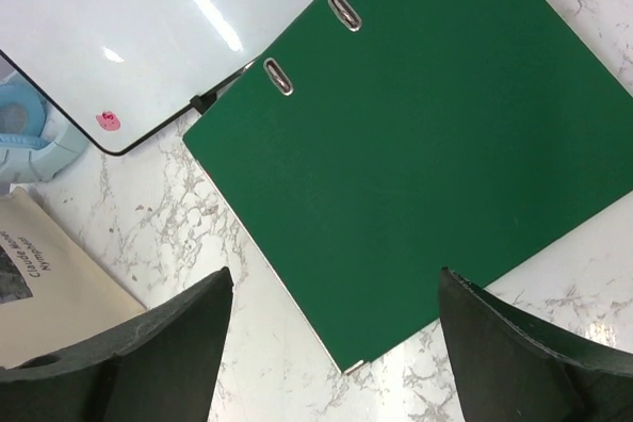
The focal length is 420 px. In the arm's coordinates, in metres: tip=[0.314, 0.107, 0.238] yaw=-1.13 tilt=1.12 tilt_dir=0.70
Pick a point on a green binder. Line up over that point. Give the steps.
Green binder: pixel (451, 131)
Where the gripper would land: (463, 293)
Error right in the image ≈ 0.006 m, after correcting for the viewing angle (in raw pixels, the point is left of the landing spot)
Error up in the image ≈ 0.127 m
Image right, in the arm's axes = (cos(yaw), sin(yaw)) = (cos(-1.13), sin(-1.13)) = (0.427, -0.904)
Image up, in the arm's axes = (-sin(yaw), cos(yaw)) = (0.904, 0.427)
Move = error right × image right + error up × image up = 0.006 × (0.427, -0.904) + 0.127 × (0.904, 0.427) = (0.117, 0.049) m
New position = tip + move = (0.314, 0.107) + (0.117, 0.049) = (0.431, 0.156) m
Distance to move = √(0.117² + 0.049²) = 0.127 m
Lined up before moving (within 0.02 m)? 0.127 ≥ 0.02, so no
